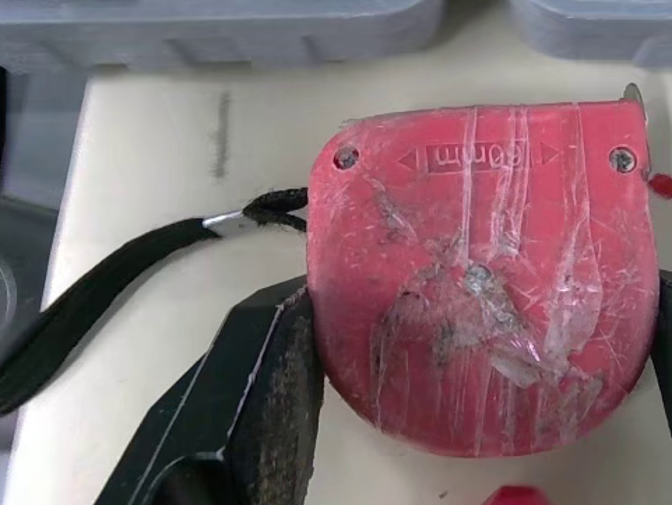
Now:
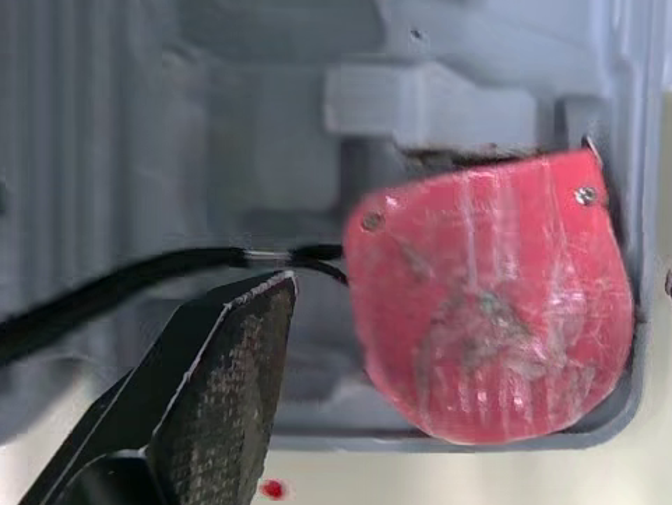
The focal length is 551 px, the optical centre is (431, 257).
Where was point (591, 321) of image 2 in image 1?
moved
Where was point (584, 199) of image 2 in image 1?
moved
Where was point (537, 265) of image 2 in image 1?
moved
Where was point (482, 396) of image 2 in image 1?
moved
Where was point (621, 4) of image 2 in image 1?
out of view
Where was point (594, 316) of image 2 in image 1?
moved
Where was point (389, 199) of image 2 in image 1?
moved
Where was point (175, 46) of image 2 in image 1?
out of view
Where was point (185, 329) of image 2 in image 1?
on the gripper
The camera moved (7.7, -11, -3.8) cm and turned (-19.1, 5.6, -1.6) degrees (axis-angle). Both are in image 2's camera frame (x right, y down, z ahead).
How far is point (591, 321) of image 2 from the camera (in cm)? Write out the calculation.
Same point in image 1: it moved, so can't triangulate
Depth ~ 10.3 cm
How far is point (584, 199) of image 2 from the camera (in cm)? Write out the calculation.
Same point in image 1: it moved, so can't triangulate
Depth ~ 10.6 cm
